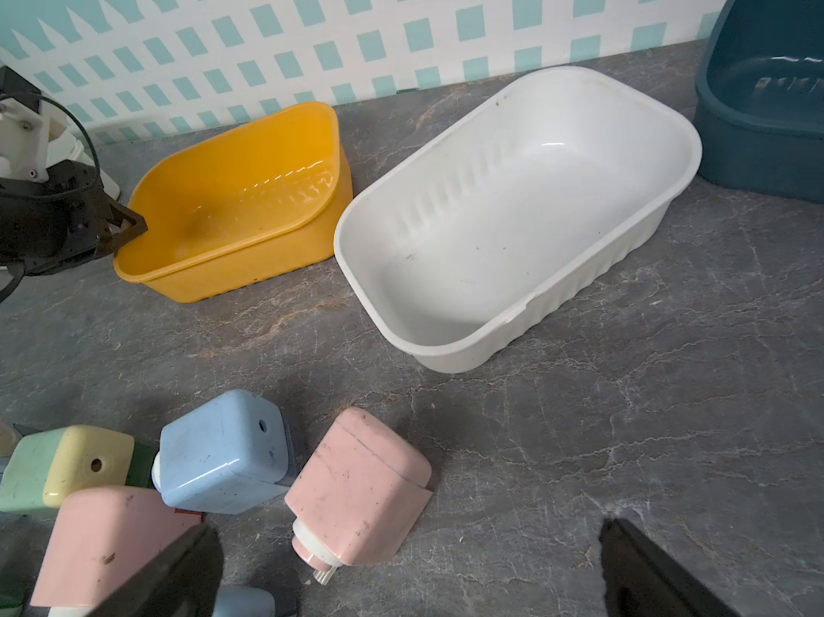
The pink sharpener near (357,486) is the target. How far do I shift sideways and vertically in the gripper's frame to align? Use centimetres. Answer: Left 2.7 cm / down 7.1 cm.
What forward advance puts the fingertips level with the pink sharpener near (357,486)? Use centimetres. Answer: 8.7 cm.
